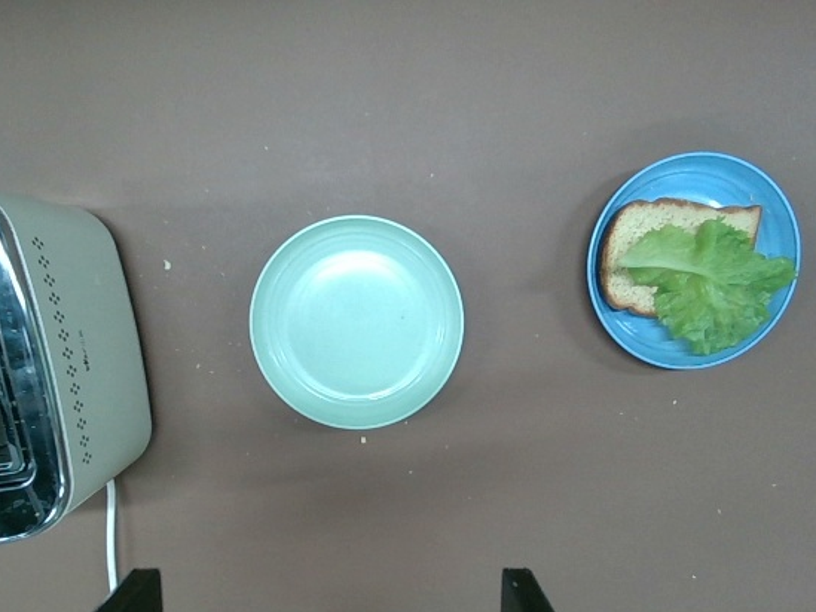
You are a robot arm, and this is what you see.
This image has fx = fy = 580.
How far to the left or right of where the gripper is pointing is the toaster, in cm?
22.3 centimeters left
camera view, up or down, to get the fingers pointed at the toaster
up
What's the along-axis gap between the gripper tips and the toaster, in cm?
roughly 21.6 centimeters
